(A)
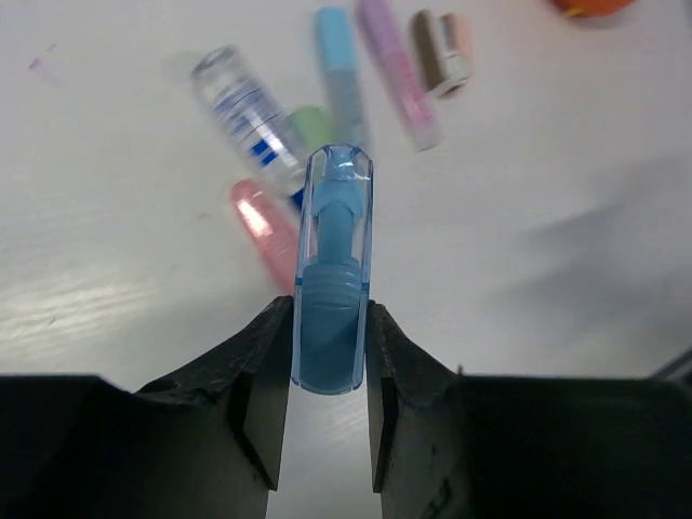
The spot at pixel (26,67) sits 21.9 cm from the camera.
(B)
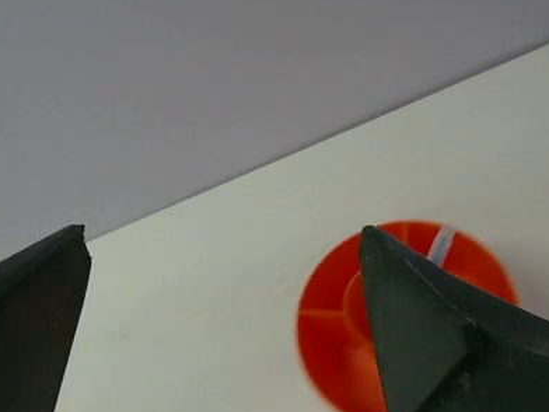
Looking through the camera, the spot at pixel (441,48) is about 54.5 cm away.
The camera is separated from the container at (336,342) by 42.0 cm.
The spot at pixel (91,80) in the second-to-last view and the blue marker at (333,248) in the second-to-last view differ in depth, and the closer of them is the blue marker at (333,248) in the second-to-last view.
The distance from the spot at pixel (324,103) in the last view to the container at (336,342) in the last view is 25.8 cm.
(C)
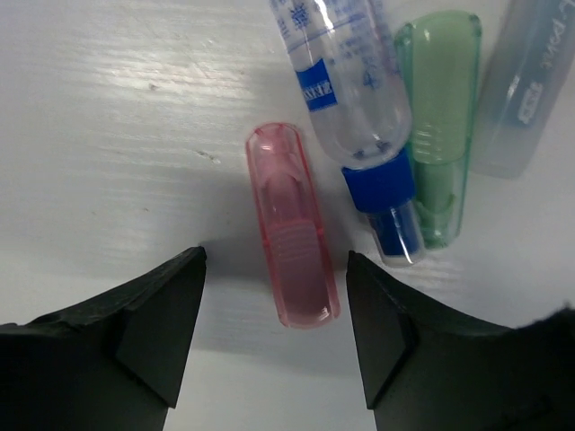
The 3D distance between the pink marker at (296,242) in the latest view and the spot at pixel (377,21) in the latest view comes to 7.8 cm.
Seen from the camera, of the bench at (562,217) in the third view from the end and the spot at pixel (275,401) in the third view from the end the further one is the bench at (562,217) in the third view from the end.
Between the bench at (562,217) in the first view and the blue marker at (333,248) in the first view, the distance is 32.7 cm.
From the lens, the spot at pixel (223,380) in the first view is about 7.8 cm away.
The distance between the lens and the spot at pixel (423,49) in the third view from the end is 32.6 cm.
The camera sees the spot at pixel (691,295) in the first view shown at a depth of 46.8 cm.
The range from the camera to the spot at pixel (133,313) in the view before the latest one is 58.8 cm.
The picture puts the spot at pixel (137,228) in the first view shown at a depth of 23.3 cm.
